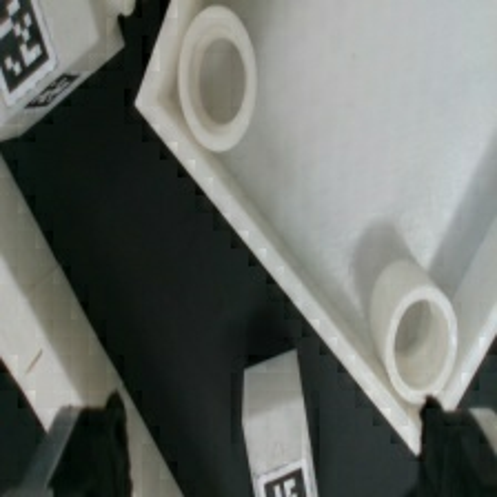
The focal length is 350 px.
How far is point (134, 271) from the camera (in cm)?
18.8
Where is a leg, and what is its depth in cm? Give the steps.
Pixel: (278, 429)
Endpoints: (243, 432), (306, 423)
Span in pixels = √((306 − 243)² + (432 − 423)²) = 64 px
Real span ≈ 3.1 cm
Distance = focal length × real span ÷ span in pixels = 350 × 3.1 ÷ 64 = 17.0 cm
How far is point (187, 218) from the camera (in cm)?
18.4
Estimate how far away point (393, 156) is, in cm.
17.5
